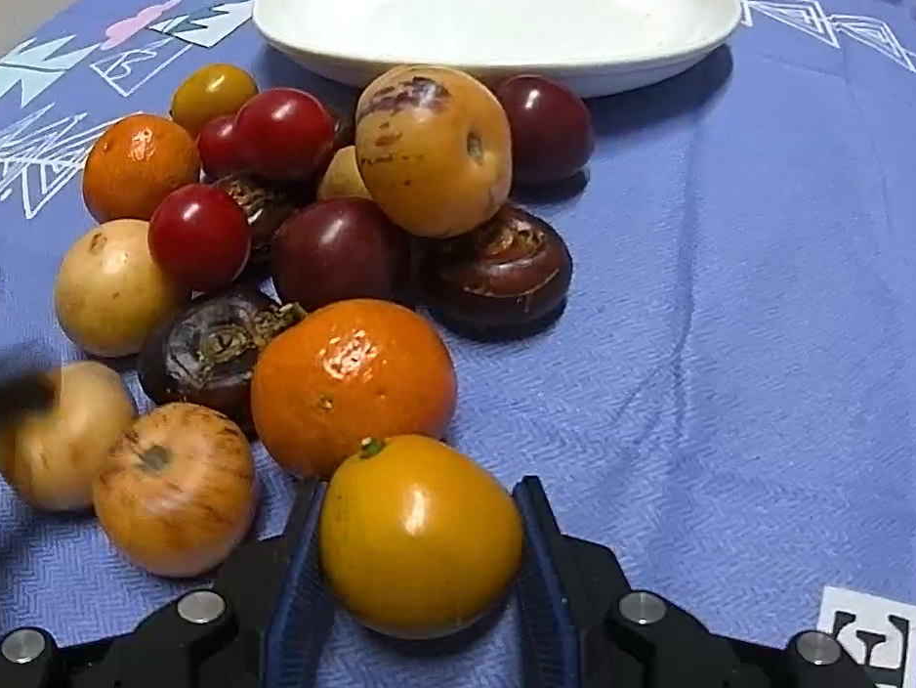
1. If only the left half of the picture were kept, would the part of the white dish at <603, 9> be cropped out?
Yes
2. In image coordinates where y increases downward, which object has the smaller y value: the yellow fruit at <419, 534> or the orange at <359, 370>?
The orange
